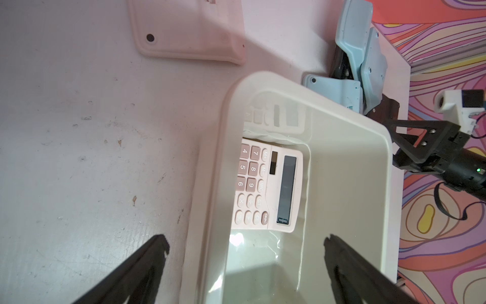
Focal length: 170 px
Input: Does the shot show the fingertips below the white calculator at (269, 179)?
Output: yes
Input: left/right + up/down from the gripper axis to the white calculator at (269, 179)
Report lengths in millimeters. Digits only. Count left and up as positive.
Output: -35, -56
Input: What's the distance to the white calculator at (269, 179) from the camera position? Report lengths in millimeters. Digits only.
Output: 239
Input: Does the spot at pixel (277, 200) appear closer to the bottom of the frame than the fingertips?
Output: no
